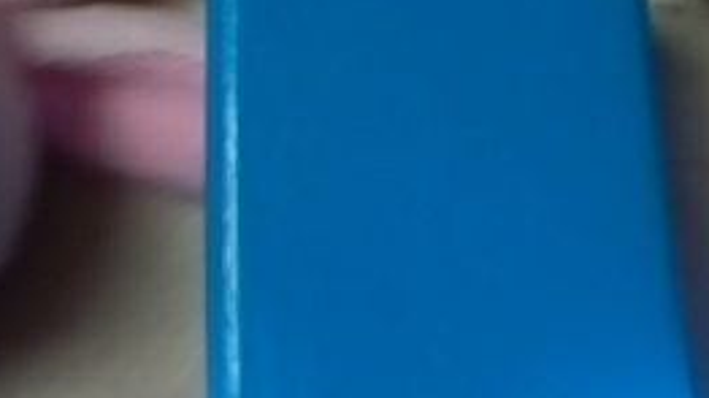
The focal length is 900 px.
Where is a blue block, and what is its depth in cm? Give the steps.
Location: (431, 323)
Endpoints: (209, 348), (685, 338)
Apparent size = √((685 - 209)² + (348 - 338)²) = 476 px
Actual size ≈ 3.0 cm
Distance from the camera = focal length × actual size / apparent size = 900 × 3.0 / 476 = 5.7 cm
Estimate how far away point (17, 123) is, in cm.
7.2
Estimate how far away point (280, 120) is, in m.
0.059
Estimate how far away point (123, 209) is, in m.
0.084
